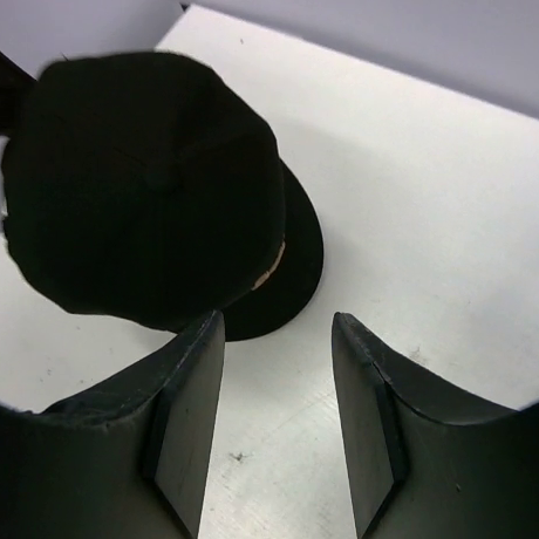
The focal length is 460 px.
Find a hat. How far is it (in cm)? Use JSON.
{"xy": [156, 204], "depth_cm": 22.3}
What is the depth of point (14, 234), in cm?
26.0
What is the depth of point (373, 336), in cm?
11.7
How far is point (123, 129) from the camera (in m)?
0.227
